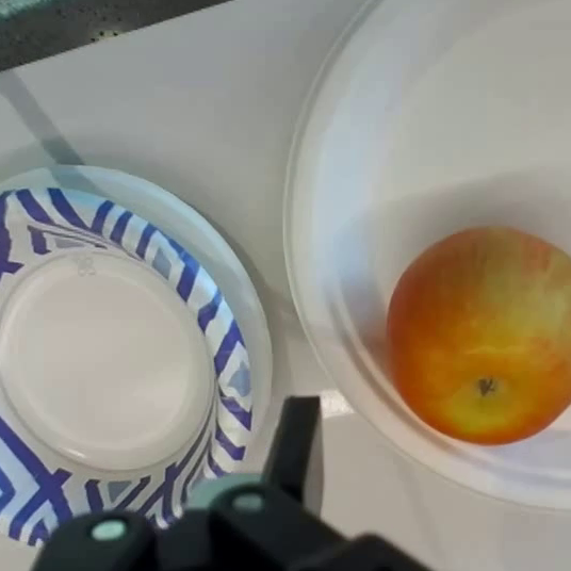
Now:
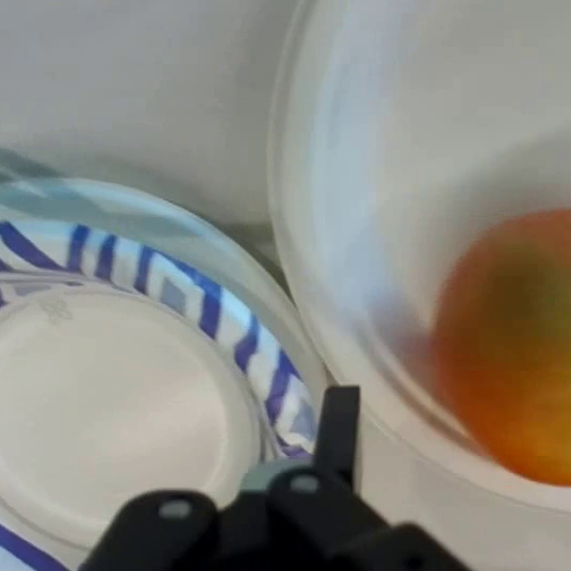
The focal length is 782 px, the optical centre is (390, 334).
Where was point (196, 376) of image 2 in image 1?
[171, 329]
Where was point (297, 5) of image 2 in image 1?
[299, 75]
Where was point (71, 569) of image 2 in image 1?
[48, 467]
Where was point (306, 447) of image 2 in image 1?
[236, 400]
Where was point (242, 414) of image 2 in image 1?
[200, 365]
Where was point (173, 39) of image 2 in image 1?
[207, 83]
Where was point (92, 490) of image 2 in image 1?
[79, 410]
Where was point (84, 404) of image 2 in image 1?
[88, 340]
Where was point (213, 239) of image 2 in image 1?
[201, 226]
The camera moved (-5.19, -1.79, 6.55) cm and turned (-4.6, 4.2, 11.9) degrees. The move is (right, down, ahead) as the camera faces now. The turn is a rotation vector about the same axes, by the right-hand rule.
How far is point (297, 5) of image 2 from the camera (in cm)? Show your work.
Same point in image 1: (299, 75)
Lens distortion: small
Corrected for the turn = (299, 75) rotated by (4.6, -4.2, -11.9) degrees = (176, 31)
Disparity in x = 176 - 297 = -121 px
Pixels from centre = 176 - 390 = -214 px
Depth = (focal length * move right - pixels from centre * move ahead) / disparity = (782 * (-5.19) - (-214) * 6.55) / (-121) = (-4058.58 - (-1401.7)) / (-121) = -2656.88 / (-121) = 22.0 cm
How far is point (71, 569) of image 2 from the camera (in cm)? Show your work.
Same point in image 1: (48, 467)
Lens distortion: small
Corrected for the turn = (48, 467) rotated by (4.6, -4.2, -11.9) degrees = (13, 482)
Disparity in y = 482 - 569 = -87 px
Pixels from centre = 482 - 334 = 148 px
Depth = (focal length * move down - pixels from centre * move ahead) / disparity = (782 * (-1.79) - 148 * 6.55) / (-87) = (-1399.78 - 969.4) / (-87) = -2369.18 / (-87) = 27.2 cm
